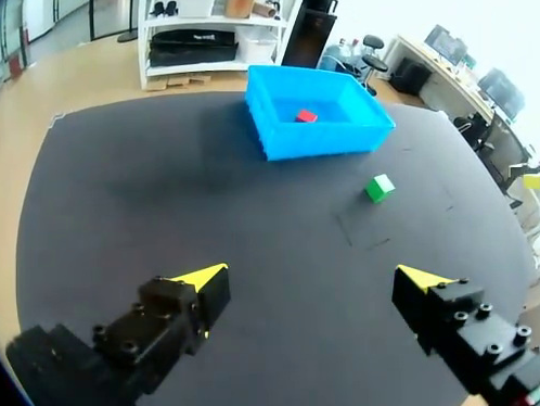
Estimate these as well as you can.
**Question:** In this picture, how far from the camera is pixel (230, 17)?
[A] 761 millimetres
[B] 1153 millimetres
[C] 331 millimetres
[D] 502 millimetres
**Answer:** B

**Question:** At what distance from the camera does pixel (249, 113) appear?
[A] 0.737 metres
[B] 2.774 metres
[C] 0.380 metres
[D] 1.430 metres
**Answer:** C

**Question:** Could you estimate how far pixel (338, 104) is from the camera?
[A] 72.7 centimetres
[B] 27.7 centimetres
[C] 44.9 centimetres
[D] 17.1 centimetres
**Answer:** C

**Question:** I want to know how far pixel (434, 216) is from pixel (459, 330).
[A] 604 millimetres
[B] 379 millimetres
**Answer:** B

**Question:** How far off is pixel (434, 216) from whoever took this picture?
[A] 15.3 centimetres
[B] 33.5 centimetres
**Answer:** B

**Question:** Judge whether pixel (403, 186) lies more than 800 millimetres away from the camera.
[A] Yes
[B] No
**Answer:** B

